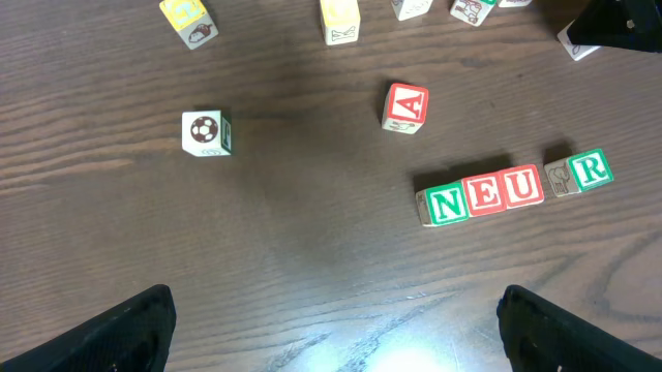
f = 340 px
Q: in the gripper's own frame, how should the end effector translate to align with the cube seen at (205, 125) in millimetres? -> left 98 mm, then up 1 mm
